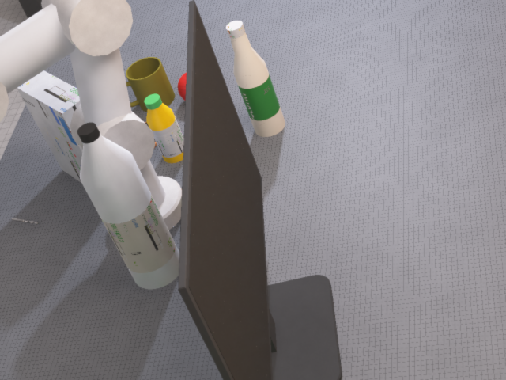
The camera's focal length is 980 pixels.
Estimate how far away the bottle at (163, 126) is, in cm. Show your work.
Real span ≈ 14.0 cm
Edges: (149, 95), (179, 160)
Span in pixels = √((179 - 149)² + (160 - 95)²) = 72 px
Depth = focal length × real span / span in pixels = 980 × 14.0 / 72 = 190.6 cm
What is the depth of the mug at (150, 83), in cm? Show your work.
Real span ≈ 7.5 cm
Edges: (132, 89), (167, 78)
Span in pixels = √((167 - 132)² + (89 - 78)²) = 37 px
Depth = focal length × real span / span in pixels = 980 × 7.5 / 37 = 198.6 cm
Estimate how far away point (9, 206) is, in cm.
190.0
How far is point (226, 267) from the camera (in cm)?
117.6
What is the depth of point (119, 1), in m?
1.47
